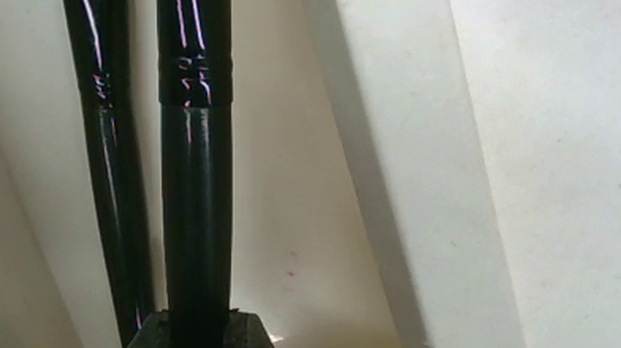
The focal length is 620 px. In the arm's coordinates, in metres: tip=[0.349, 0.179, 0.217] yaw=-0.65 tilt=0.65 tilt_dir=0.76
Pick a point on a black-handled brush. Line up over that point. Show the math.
Black-handled brush: pixel (195, 177)
Where the gripper would land: (211, 326)
Error right in the image ≈ -0.003 m
Error up in the image ≈ 0.038 m
Image right, in the arm's axes = (cos(yaw), sin(yaw)) = (cos(-0.65), sin(-0.65)) = (0.796, -0.605)
Image up, in the arm's axes = (-sin(yaw), cos(yaw)) = (0.605, 0.796)
Move = error right × image right + error up × image up = -0.003 × (0.796, -0.605) + 0.038 × (0.605, 0.796) = (0.021, 0.032) m
Goal = tip + move = (0.349, 0.179) + (0.021, 0.032) = (0.370, 0.211) m
Distance to move = √(0.021² + 0.032²) = 0.038 m
Already lined up (within 0.02 m)? 0.038 ≥ 0.02, so no
